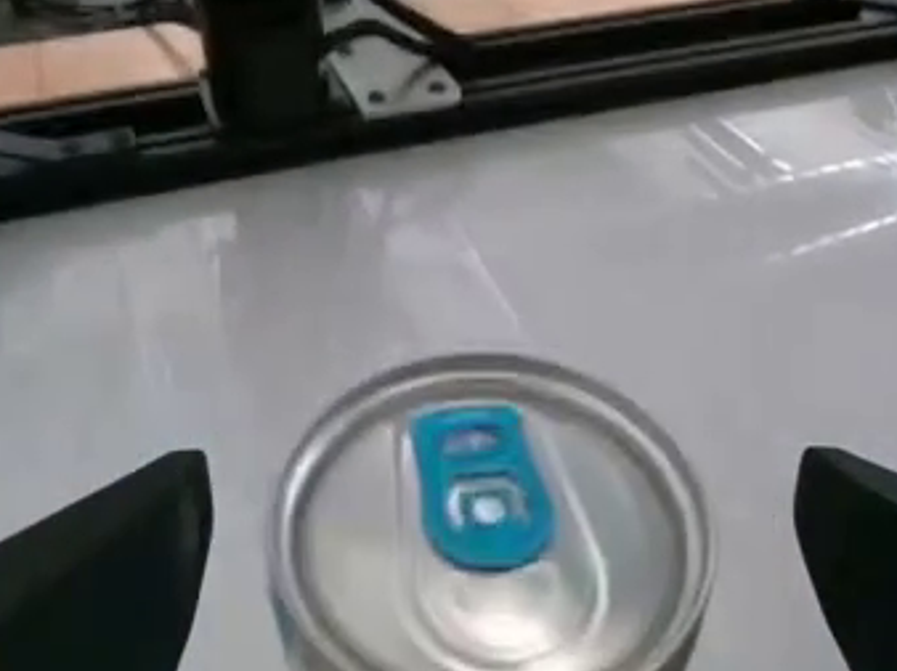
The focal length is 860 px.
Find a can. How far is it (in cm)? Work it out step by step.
Location: (494, 537)
Opposite edges: (272, 594), (707, 594)
Span in the image = 707 - 272 = 435 px
Actual span ~ 4.9 cm
Distance from the camera = focal length * actual span / span in the image = 860 * 4.9 / 435 = 9.7 cm
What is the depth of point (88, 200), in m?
0.38
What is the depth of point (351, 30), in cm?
39.6
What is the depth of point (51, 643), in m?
0.07
